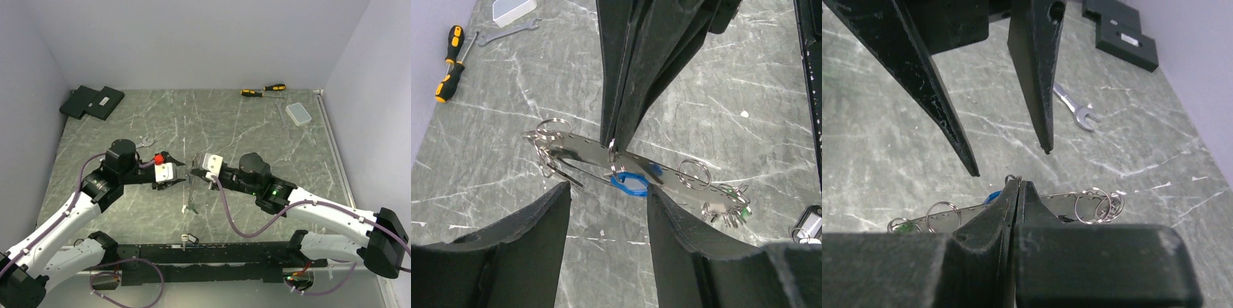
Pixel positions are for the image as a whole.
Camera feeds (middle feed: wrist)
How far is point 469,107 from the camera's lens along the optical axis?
1.894 ft

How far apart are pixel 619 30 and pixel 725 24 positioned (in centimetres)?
6.9

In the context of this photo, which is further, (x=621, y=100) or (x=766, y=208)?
(x=766, y=208)

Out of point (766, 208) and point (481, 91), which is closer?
point (766, 208)

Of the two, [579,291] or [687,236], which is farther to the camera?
[579,291]

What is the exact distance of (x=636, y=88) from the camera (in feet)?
0.393

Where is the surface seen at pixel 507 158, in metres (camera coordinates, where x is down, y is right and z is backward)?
(0.008, -0.191, -0.485)

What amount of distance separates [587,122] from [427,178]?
35.5 centimetres

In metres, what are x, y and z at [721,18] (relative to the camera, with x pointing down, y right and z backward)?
(-0.069, 0.053, -0.140)

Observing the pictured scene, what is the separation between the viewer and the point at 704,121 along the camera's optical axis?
376 mm

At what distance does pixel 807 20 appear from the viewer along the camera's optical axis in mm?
370

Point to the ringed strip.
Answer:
[573,150]

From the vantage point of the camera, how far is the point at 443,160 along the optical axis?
547 millimetres

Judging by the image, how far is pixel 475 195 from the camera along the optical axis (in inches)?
18.92

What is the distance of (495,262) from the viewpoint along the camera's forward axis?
0.060m

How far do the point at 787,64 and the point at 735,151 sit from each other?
5.50 inches

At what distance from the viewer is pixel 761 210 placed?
1.022 ft

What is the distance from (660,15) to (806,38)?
367 millimetres
